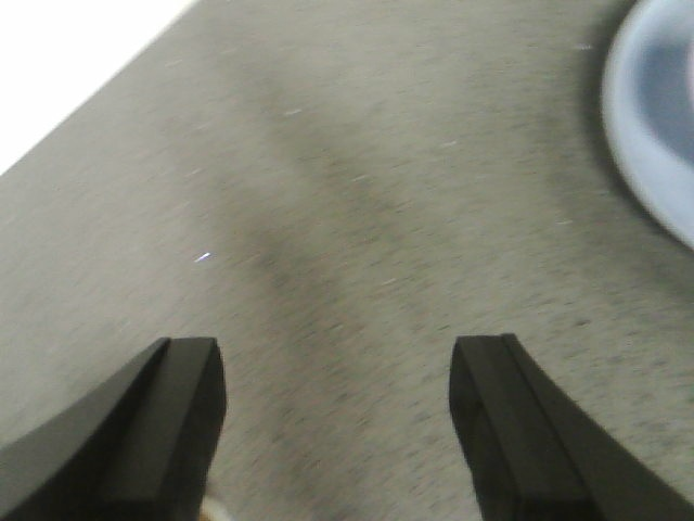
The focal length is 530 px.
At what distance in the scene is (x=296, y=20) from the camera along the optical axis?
457mm

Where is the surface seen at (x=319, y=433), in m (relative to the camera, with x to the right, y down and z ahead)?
(-0.011, 0.131, 0.360)

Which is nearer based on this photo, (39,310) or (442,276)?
(442,276)

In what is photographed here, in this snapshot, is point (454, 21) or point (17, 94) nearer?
point (454, 21)

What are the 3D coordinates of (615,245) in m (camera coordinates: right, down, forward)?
(0.172, 0.005, 0.332)

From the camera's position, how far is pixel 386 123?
0.405m

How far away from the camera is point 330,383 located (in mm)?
366

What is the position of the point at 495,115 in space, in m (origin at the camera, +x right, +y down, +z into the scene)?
(0.112, -0.086, 0.379)

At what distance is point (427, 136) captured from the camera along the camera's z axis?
15.39 inches

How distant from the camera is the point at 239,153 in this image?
1.444 ft

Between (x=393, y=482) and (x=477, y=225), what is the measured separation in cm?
17.4

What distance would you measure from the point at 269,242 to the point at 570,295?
0.697 ft

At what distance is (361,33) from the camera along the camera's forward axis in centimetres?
43.3

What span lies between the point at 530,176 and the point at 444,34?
0.133 m

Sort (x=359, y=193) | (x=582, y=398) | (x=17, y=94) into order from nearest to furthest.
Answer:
(x=582, y=398), (x=359, y=193), (x=17, y=94)

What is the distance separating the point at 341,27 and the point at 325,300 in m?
0.225

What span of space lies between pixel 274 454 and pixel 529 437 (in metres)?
0.315

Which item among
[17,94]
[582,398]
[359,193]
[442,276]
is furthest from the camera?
[17,94]

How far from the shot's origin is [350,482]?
0.346 m

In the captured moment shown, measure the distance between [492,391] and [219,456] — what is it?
1.076 feet

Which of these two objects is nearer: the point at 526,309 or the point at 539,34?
the point at 526,309

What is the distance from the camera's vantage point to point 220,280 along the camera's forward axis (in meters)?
0.414

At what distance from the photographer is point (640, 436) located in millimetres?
303
